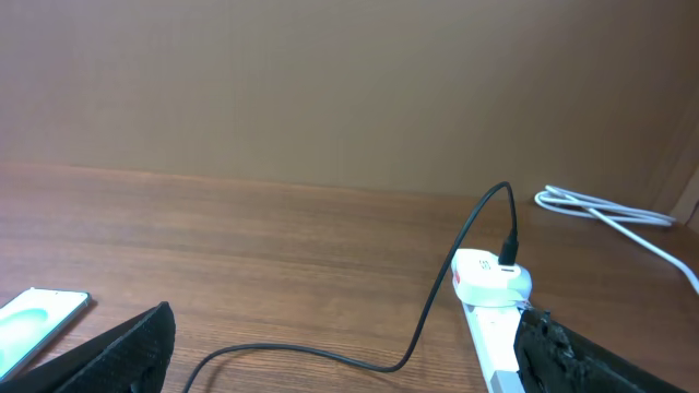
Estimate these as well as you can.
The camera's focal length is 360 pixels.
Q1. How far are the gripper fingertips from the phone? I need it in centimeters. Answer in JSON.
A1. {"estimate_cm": 37.3}

